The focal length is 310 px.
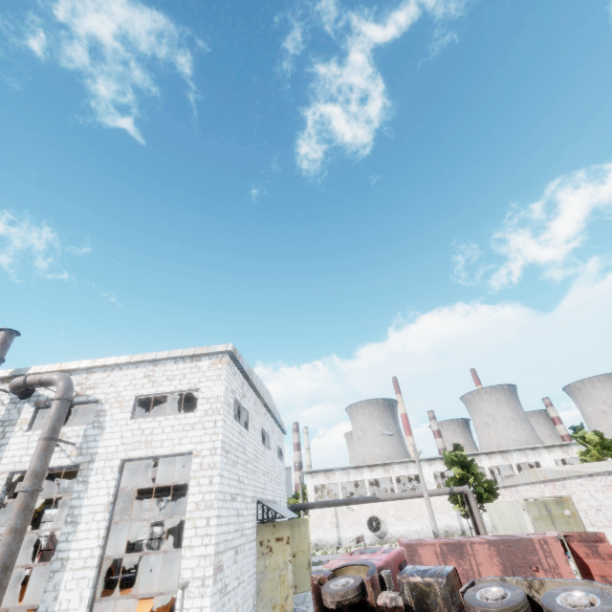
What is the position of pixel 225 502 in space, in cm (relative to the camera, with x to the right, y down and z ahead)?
(-311, 756, 1177)

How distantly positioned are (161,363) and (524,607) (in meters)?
14.2

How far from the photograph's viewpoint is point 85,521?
1099 cm

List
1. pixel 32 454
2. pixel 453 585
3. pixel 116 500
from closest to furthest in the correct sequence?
pixel 453 585, pixel 116 500, pixel 32 454

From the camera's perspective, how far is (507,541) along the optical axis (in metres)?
11.1

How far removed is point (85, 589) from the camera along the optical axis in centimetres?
994

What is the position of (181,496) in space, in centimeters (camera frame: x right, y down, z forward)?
(-1097, 1677, 2691)

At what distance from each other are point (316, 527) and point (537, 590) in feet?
146

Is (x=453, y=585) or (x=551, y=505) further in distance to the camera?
(x=551, y=505)

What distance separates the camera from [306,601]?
1922 centimetres

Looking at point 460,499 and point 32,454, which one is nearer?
point 32,454

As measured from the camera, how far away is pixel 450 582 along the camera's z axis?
25.0 feet

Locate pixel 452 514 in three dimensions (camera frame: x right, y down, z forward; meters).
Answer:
(20.64, 29.38, 43.03)

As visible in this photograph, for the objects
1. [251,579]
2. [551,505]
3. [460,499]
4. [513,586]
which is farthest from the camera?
[460,499]

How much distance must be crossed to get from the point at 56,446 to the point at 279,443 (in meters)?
17.3

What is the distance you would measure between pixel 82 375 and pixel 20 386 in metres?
2.13

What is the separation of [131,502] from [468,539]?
2762 centimetres

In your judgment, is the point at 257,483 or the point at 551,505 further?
the point at 551,505

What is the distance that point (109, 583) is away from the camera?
21.3 metres

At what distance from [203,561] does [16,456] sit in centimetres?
901

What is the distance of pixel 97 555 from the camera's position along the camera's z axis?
34.2 feet

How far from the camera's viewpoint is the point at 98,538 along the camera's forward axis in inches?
420

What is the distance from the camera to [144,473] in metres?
28.5
